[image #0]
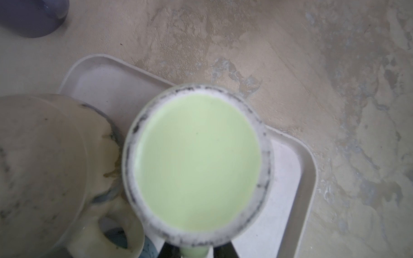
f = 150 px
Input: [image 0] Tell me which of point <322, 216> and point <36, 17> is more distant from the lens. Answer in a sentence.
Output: Point <322, 216> lies farther out.
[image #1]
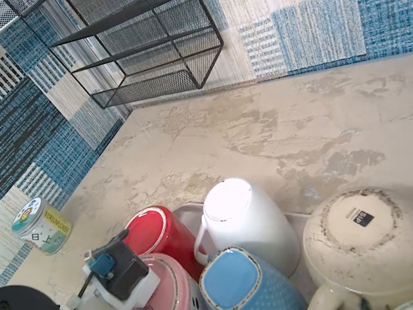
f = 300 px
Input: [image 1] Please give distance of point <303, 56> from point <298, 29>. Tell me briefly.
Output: Roughly 5 centimetres in a straight line.
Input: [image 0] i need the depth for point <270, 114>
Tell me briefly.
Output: Roughly 17 centimetres.
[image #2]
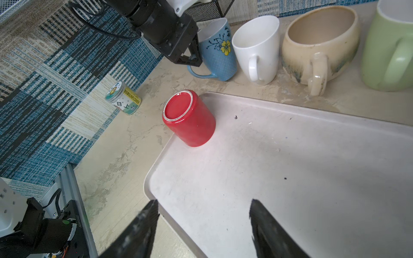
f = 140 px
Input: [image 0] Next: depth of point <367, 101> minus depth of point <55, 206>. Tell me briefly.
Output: About 11 centimetres further away.
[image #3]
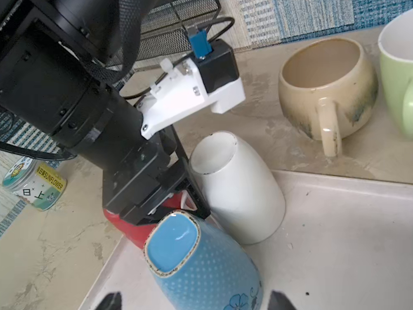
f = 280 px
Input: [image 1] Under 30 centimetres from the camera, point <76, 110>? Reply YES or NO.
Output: NO
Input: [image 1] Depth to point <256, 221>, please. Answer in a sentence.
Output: That's 29 centimetres.
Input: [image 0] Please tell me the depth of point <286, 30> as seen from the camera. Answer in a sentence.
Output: It's about 17 centimetres away.
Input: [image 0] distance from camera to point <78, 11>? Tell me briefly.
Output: Estimated at 15 centimetres.
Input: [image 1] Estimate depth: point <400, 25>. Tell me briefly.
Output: Close to 51 centimetres.
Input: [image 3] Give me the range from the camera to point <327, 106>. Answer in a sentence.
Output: It's 28 centimetres away.
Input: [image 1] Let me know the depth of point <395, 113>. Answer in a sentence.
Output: Its depth is about 43 centimetres.
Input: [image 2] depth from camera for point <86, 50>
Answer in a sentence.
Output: It's roughly 54 centimetres from the lens.
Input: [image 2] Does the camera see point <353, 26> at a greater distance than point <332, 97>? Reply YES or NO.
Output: NO
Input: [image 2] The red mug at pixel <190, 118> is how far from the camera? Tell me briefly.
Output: Estimated at 27 centimetres.
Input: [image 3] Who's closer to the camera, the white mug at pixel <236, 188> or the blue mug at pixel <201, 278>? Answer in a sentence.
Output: That's the blue mug.
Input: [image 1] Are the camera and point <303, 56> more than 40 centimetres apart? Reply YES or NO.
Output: YES
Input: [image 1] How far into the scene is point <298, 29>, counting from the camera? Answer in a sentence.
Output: That's 57 centimetres.
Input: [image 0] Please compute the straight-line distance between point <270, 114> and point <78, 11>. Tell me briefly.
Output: Somewhere around 22 centimetres.
